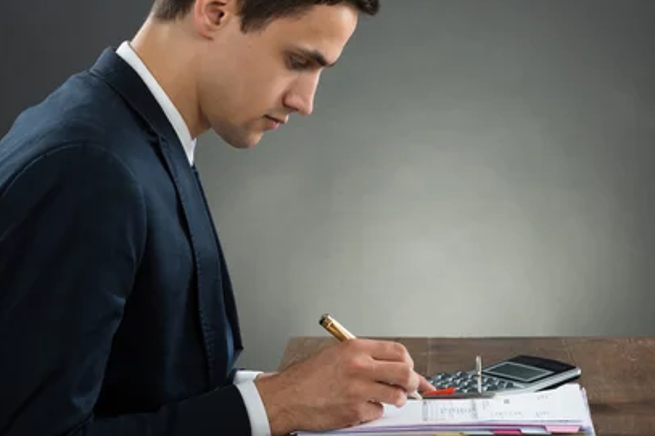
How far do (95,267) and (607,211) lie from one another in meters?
2.39

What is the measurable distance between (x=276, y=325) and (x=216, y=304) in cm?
207

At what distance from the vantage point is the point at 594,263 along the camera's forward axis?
3383mm

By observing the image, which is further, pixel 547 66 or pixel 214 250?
pixel 547 66

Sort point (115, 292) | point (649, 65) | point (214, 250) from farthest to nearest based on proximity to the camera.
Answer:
point (649, 65)
point (214, 250)
point (115, 292)

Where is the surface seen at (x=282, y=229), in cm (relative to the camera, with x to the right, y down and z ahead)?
(-13, 3, 345)

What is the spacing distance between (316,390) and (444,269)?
216 cm

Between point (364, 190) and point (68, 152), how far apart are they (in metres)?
2.20

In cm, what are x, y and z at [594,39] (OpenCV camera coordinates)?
(76, -50, 331)

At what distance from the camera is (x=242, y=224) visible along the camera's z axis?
346 cm

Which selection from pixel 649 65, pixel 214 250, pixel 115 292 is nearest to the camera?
pixel 115 292

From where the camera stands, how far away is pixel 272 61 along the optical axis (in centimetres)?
148

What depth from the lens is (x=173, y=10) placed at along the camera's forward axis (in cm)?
149

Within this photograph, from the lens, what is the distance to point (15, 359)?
45.9 inches

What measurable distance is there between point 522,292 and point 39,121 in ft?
7.48

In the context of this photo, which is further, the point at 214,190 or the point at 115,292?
the point at 214,190

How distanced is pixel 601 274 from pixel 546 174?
33 centimetres

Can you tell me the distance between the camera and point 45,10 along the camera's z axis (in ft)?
11.2

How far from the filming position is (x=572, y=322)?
343 cm

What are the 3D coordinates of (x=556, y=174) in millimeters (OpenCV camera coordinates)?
(654, -124, 3360)

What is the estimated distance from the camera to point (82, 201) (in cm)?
122

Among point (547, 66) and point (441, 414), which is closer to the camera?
point (441, 414)

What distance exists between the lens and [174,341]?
1362 mm
